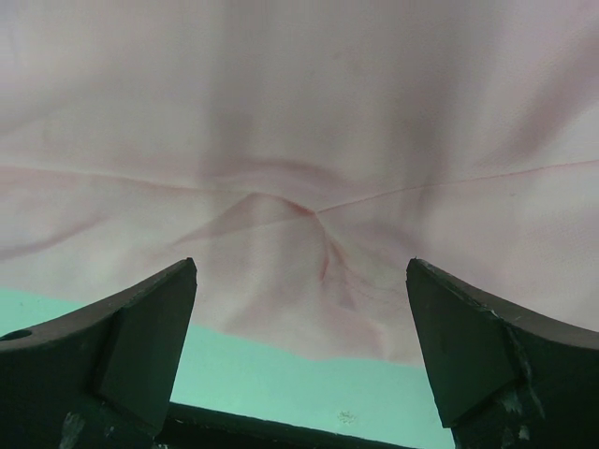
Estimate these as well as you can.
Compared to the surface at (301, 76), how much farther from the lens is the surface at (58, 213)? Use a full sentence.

Compared with the surface at (301, 76), the surface at (58, 213) is farther from the lens by 38 mm.

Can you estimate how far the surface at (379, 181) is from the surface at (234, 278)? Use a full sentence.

In the real scene, the surface at (234, 278) and the surface at (379, 181) are separated by 94 mm, point to point.

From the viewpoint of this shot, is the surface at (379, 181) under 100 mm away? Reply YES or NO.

NO

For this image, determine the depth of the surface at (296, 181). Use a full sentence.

The distance from the camera to the surface at (296, 181) is 180 mm.

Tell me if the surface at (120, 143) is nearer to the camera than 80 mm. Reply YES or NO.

NO

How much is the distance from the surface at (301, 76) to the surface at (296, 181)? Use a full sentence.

Taking depth into account, the surface at (301, 76) and the surface at (296, 181) are 48 mm apart.

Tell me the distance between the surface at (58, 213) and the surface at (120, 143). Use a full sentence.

In the real scene, the surface at (58, 213) and the surface at (120, 143) are separated by 59 mm, point to point.

